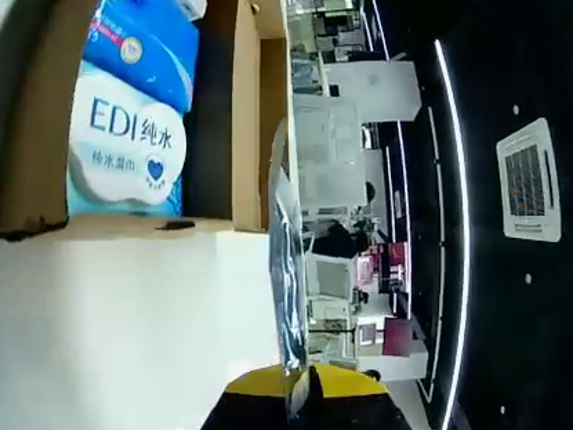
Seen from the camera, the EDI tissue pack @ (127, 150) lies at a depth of 147 mm.
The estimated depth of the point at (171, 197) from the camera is 200 mm.
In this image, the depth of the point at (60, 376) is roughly 124 mm.
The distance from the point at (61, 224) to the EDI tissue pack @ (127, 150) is 73 mm.
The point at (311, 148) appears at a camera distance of 1166 mm.
